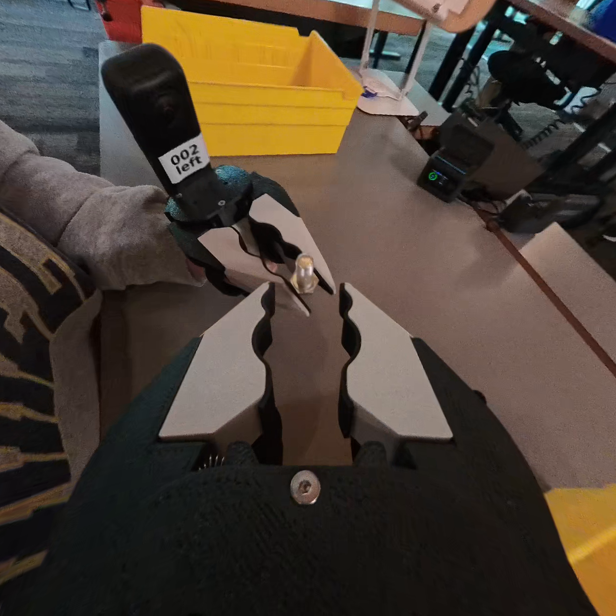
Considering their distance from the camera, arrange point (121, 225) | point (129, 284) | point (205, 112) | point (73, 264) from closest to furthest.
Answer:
point (73, 264), point (121, 225), point (129, 284), point (205, 112)

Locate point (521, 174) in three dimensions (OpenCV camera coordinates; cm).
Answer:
(40.7, -25.6, 49.4)

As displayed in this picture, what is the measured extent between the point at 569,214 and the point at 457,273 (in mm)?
213

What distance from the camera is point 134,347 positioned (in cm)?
24.8

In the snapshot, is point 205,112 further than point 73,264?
Yes

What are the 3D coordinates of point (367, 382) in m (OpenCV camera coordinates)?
(0.018, 0.022, 0.077)

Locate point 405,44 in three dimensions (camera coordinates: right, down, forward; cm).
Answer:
(112.5, -305.2, 298.4)

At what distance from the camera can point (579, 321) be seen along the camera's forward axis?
385mm

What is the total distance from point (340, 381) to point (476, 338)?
0.643 ft

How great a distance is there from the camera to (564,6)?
1.447m

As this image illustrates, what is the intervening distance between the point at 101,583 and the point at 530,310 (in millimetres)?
489

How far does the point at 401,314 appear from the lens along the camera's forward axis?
0.328 m

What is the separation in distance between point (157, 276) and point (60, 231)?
8.3 centimetres

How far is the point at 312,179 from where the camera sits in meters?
0.427

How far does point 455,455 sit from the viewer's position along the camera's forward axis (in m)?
0.059

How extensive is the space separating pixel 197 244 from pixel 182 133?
79mm

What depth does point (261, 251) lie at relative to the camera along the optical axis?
0.232m

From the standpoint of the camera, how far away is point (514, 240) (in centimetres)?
45.2

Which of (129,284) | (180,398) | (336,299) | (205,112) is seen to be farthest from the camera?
(205,112)

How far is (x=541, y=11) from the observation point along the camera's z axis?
1.232 m

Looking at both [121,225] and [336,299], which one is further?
[336,299]

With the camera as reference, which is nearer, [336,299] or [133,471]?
[133,471]

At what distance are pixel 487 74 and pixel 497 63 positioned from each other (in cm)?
138.2
